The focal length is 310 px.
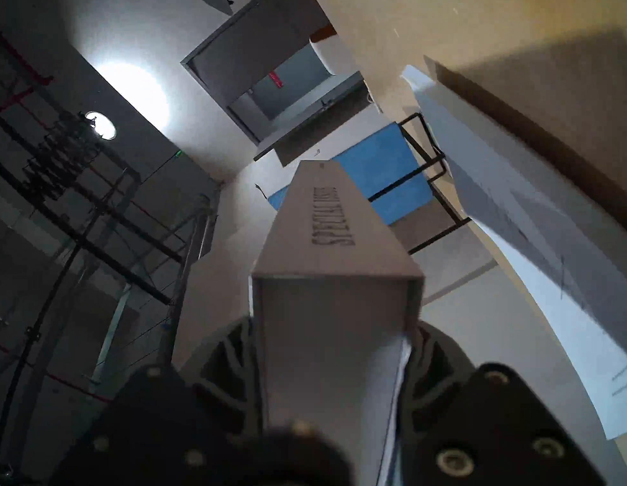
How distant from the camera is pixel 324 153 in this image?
3402 millimetres

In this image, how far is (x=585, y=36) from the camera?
0.077 meters

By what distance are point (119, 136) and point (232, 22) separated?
246.5 centimetres

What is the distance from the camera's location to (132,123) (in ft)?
14.072

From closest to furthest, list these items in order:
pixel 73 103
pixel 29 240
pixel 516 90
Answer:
1. pixel 516 90
2. pixel 29 240
3. pixel 73 103

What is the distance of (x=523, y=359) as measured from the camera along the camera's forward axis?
3.422 feet

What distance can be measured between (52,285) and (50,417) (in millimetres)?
1585

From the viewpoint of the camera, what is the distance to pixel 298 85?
570.2cm

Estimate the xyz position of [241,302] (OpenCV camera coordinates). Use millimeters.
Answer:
(-542, 445, 2357)

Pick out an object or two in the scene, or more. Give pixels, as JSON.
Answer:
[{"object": "white book", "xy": [550, 244]}]

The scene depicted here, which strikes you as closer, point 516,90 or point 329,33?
point 516,90

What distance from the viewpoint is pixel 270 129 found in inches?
238.18

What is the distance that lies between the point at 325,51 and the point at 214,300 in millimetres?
2209

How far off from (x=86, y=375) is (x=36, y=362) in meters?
0.698

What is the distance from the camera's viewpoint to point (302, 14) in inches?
132.32

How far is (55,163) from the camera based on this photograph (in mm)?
3566

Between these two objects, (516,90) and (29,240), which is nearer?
(516,90)

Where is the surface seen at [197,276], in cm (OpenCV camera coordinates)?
(-113.7, 33.1, 306.6)
